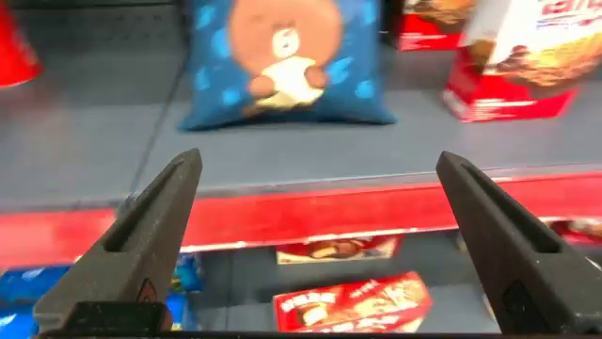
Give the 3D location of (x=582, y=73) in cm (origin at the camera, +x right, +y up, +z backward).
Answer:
(26.6, 9.0, -28.8)

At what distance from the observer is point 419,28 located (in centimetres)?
43.4

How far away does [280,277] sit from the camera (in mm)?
651

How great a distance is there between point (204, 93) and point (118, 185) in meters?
0.11

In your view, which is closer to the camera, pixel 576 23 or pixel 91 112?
pixel 576 23

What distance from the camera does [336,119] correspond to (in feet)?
1.03

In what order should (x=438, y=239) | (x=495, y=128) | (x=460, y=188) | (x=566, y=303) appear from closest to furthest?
(x=566, y=303), (x=460, y=188), (x=495, y=128), (x=438, y=239)

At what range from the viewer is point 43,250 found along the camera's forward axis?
233 mm

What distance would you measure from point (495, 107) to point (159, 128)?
33.5 cm

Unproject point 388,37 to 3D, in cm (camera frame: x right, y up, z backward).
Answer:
(13.7, 20.5, -47.7)

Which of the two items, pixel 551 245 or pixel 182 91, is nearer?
pixel 551 245

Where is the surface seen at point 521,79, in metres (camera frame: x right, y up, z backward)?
(0.207, 0.084, -0.286)

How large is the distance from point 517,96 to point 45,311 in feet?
1.20

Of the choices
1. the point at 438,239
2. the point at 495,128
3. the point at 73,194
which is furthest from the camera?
the point at 438,239

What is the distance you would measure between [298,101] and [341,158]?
6.8 centimetres

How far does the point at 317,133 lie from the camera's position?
0.985 feet

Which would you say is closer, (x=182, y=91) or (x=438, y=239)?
(x=182, y=91)

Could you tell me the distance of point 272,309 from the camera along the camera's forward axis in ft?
1.97

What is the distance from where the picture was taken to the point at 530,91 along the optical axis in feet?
0.97

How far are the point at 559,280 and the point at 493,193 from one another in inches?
1.32

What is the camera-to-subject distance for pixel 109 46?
0.45 metres

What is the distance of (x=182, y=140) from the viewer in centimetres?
29.3

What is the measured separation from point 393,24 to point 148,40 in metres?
0.36
